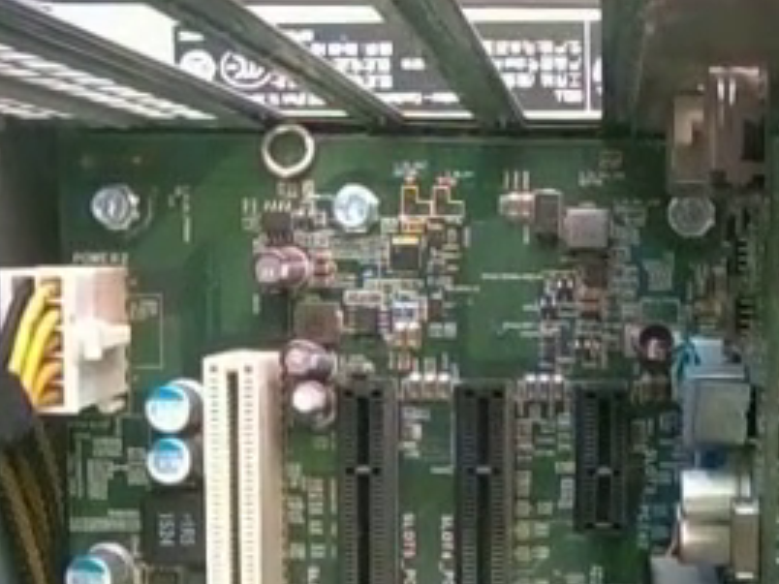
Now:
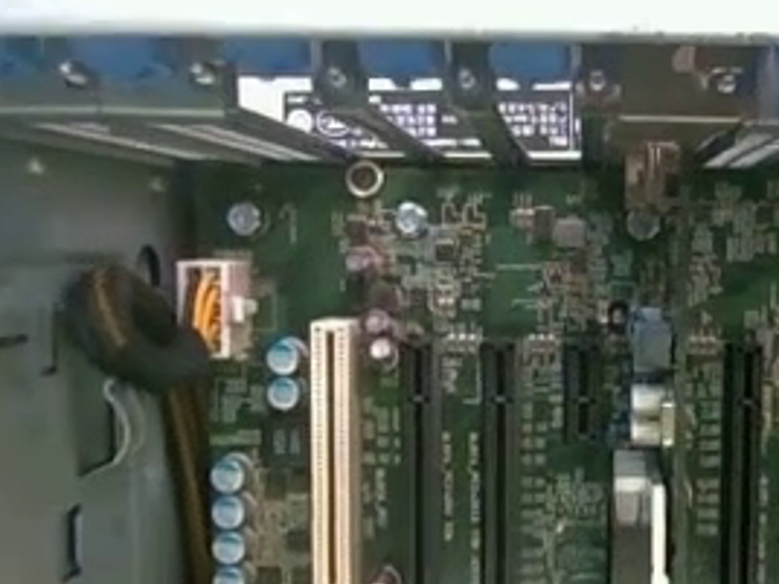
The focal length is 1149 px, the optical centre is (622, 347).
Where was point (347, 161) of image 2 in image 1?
[263, 123]
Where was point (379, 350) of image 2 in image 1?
[305, 397]
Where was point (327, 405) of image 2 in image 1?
[228, 477]
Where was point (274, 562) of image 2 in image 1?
out of view
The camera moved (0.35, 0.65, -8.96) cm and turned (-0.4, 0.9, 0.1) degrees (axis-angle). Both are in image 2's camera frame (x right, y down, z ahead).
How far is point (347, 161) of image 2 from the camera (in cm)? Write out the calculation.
In image 1: (263, 123)
Lens distortion: small
Corrected for the turn = (263, 123) rotated by (0.4, -0.9, -0.1) degrees = (242, 114)
Shift in x = 242 - 347 = -105 px
Pixels from centre = 242 - 622 = -380 px
Depth = (focal length * move right - pixels from centre * move ahead) / shift = (1149 * 0.35 - (-380) * (-8.96)) / (-105) = (402.15 - 3404.8) / (-105) = -3002.65 / (-105) = 28.6 cm
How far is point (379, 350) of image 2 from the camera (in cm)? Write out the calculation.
In image 1: (305, 397)
Lens distortion: small
Corrected for the turn = (305, 397) rotated by (0.4, -0.9, -0.1) degrees = (286, 390)
Shift in x = 286 - 379 = -93 px
Pixels from centre = 286 - 622 = -336 px
Depth = (focal length * move right - pixels from centre * move ahead) / shift = (1149 * 0.35 - (-336) * (-8.96)) / (-93) = (402.15 - 3010.56) / (-93) = -2608.41 / (-93) = 28.0 cm
